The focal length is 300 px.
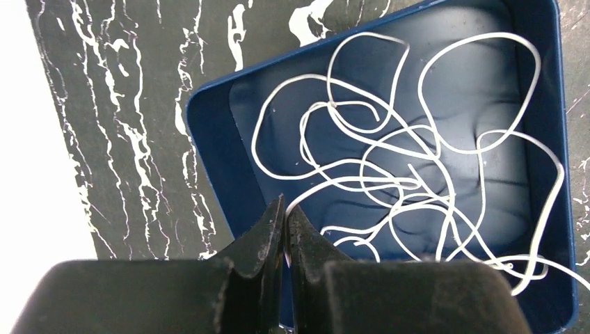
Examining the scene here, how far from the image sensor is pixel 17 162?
1.015 ft

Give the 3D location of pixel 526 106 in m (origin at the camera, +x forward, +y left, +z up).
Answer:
(0.156, -0.125, 0.034)

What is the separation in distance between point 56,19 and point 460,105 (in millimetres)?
331

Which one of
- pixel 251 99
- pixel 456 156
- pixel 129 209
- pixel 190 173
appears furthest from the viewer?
pixel 129 209

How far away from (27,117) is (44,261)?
0.575ft

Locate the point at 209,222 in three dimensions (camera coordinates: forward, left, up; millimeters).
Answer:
(290, 77, -50)

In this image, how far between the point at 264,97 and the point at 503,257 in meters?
0.201

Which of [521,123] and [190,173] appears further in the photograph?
[190,173]

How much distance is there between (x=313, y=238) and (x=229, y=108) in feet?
0.535

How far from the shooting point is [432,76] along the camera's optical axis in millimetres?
182

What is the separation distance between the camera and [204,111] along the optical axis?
0.198 meters

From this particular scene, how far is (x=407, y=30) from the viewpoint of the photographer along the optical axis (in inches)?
6.96

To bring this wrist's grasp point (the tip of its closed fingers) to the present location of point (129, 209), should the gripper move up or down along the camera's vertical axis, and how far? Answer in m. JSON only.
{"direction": "down", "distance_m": 0.025}

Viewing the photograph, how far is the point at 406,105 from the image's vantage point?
0.632 ft

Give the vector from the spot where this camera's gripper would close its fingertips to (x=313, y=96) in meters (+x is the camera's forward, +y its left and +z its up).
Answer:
(0.061, -0.019, 0.069)

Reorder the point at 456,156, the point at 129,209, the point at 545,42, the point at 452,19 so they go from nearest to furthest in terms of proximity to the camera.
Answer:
1. the point at 545,42
2. the point at 452,19
3. the point at 456,156
4. the point at 129,209

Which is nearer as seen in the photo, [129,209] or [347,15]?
[347,15]

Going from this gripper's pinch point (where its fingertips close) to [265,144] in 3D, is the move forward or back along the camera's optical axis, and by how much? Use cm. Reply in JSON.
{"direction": "forward", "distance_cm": 8.7}

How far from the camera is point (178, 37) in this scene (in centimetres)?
22.9

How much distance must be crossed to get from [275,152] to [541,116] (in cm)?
16.2

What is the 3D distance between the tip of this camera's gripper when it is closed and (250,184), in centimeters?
9.4

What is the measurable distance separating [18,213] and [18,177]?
0.039 m

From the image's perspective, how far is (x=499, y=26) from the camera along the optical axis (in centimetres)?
16.2

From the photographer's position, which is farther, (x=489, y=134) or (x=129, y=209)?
(x=129, y=209)

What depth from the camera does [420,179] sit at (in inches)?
8.12

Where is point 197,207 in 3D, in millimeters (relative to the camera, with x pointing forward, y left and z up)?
(287, 88, -35)

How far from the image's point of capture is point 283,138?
0.229 meters
